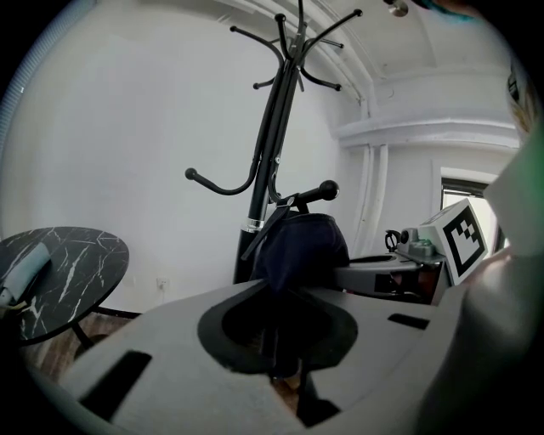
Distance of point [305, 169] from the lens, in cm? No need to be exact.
112
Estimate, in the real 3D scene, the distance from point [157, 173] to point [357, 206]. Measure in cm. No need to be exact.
170
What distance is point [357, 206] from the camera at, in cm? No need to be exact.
124
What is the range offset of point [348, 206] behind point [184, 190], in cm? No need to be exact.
78
